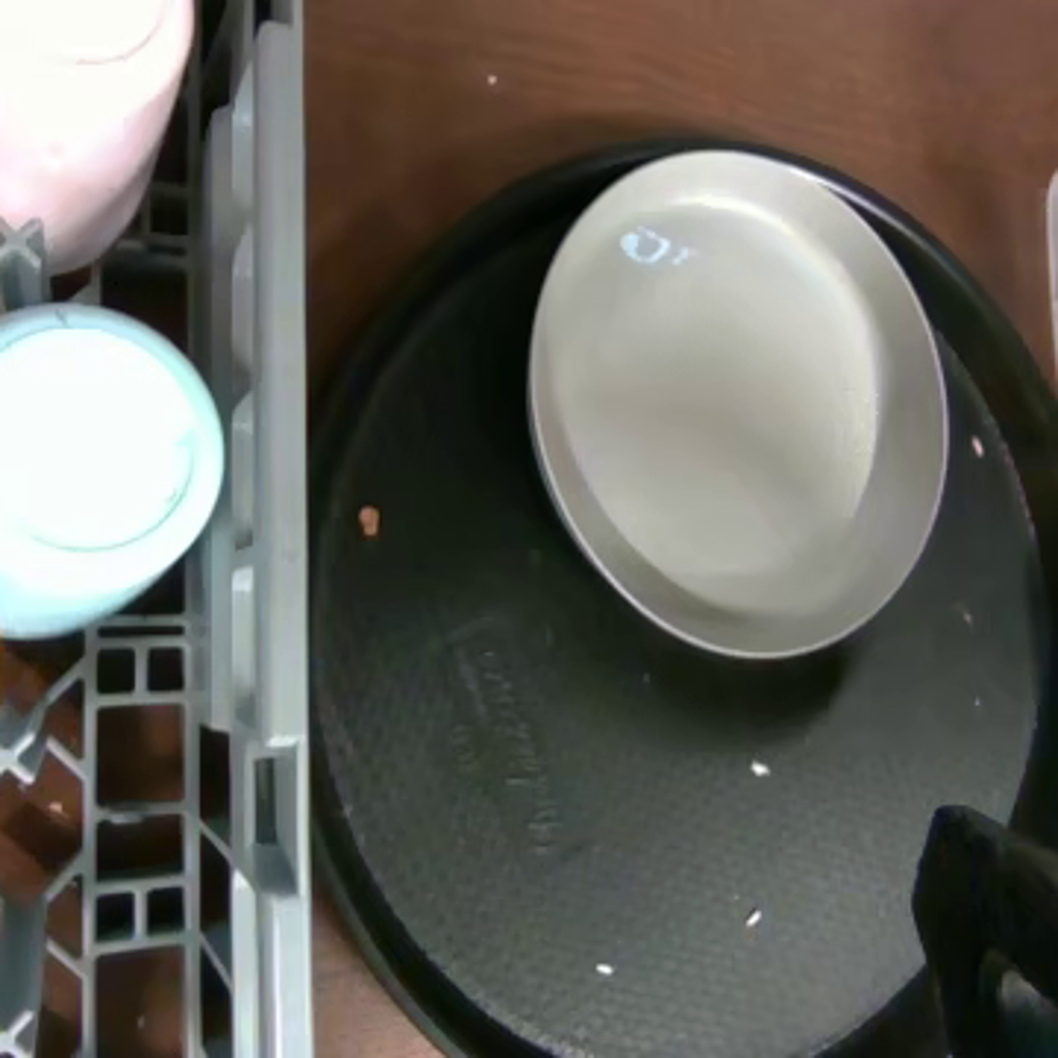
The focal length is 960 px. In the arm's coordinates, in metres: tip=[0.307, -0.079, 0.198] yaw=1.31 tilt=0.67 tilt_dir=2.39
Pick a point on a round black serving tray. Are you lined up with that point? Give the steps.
Round black serving tray: at (539, 768)
Going straight down, the gripper lands at: (256, 751)
Offset right in the image ≈ 0.112 m
Offset up in the image ≈ -0.018 m
Image right, in the arm's axes = (cos(yaw), sin(yaw)) = (cos(1.31), sin(1.31)) = (0.258, 0.966)
Image up, in the arm's axes = (-sin(yaw), cos(yaw)) = (-0.966, 0.258)
Move = offset right × image right + offset up × image up = 0.112 × (0.258, 0.966) + (-0.018) × (-0.966, 0.258) = (0.046, 0.104) m
Goal = tip + move = (0.307, -0.079) + (0.046, 0.104) = (0.353, 0.025) m
Distance to move = √(0.046² + 0.104²) = 0.114 m
Lined up (within 0.02 m)? 0.114 ≥ 0.02, so no
